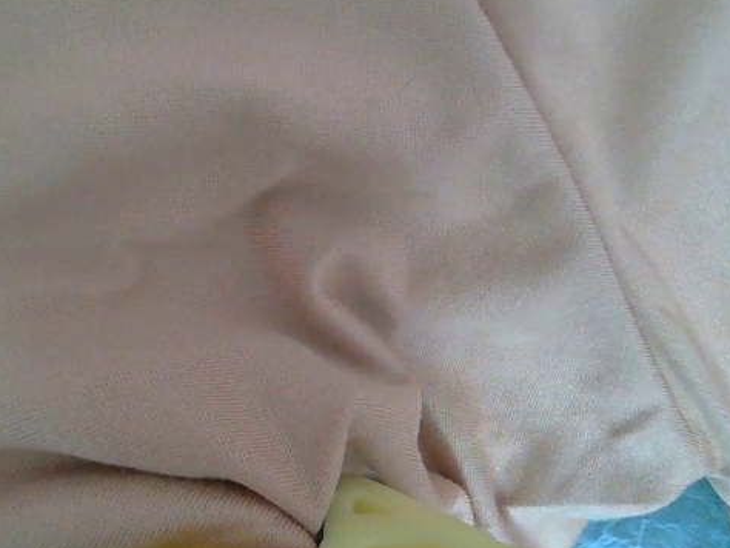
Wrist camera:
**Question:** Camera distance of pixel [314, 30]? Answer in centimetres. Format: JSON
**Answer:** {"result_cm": 9.3}

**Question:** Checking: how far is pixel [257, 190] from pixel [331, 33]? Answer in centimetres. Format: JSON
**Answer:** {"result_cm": 2.7}

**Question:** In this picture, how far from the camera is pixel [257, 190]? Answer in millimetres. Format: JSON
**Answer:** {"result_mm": 95}

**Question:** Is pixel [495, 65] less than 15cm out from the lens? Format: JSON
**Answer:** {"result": true}

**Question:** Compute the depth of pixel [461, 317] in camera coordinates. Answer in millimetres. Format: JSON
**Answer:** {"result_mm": 108}

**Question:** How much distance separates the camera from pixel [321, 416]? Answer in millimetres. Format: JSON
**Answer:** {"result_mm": 91}

